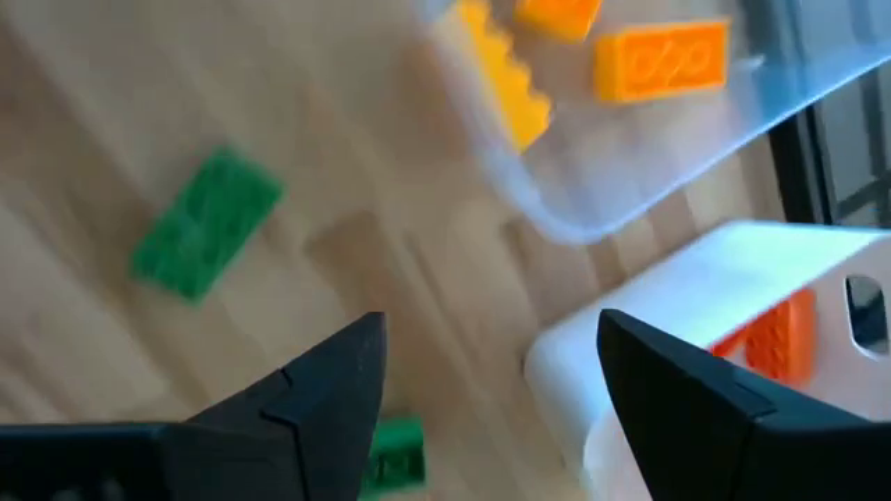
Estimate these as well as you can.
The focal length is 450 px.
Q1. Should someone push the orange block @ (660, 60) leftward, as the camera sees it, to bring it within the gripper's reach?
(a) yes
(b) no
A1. a

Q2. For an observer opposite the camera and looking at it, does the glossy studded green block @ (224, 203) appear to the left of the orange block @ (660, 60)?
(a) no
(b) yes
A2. a

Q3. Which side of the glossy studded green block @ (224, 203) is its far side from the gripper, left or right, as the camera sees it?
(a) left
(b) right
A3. a

